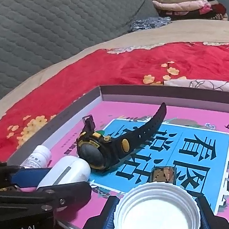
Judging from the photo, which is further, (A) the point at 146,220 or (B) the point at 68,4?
(B) the point at 68,4

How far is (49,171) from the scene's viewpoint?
7.08 inches

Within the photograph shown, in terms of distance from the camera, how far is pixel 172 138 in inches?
8.19

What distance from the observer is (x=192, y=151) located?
18.1 cm

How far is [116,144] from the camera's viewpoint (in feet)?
0.590

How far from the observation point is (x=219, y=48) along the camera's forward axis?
0.473m

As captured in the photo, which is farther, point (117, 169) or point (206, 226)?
point (117, 169)

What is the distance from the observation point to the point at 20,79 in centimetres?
74.7

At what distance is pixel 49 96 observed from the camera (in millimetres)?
451

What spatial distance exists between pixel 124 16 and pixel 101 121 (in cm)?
123.7

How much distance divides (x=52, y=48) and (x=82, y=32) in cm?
22.8

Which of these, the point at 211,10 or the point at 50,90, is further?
the point at 211,10

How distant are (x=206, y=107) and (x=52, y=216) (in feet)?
0.761

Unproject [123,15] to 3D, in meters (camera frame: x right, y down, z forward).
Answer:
(0.023, -0.746, 1.268)

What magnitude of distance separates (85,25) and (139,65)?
733mm

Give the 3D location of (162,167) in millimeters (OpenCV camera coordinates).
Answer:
(40, 45, 149)

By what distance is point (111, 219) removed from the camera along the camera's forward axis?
0.296 feet
